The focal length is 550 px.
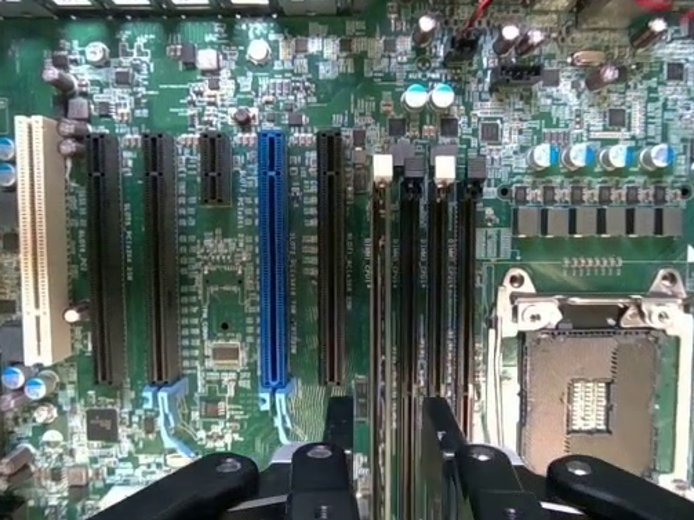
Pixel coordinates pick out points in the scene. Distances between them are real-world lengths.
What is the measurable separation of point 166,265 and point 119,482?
0.086m

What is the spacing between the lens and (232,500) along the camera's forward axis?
0.309 feet

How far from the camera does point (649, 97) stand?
19.5 cm

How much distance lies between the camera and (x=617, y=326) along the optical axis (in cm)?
19.9

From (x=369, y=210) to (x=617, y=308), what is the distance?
0.323 feet

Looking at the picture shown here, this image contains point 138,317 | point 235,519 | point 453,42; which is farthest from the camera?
point 138,317

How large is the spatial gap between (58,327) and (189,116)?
8.9 centimetres

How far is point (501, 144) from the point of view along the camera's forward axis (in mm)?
196

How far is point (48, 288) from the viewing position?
18.7 centimetres

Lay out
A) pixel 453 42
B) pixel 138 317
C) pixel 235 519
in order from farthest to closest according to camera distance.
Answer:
pixel 138 317 → pixel 453 42 → pixel 235 519

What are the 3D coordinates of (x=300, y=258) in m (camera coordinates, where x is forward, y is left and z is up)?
(0.199, 0.017, 0.000)

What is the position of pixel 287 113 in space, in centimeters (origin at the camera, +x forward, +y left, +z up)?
(19.6, 2.1, 5.3)

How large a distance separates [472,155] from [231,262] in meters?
0.096

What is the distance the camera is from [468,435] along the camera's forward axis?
7.83 inches

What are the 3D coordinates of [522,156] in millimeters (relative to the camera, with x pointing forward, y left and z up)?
(196, -64, 37)

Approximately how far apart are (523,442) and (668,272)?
0.082 meters

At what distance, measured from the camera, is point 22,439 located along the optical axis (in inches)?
8.03

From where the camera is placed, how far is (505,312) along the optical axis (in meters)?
0.198

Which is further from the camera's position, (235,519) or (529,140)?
(529,140)

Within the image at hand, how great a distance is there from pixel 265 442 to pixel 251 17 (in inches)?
6.15

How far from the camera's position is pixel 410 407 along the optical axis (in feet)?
0.657

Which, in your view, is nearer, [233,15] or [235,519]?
[235,519]

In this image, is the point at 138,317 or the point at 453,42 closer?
the point at 453,42
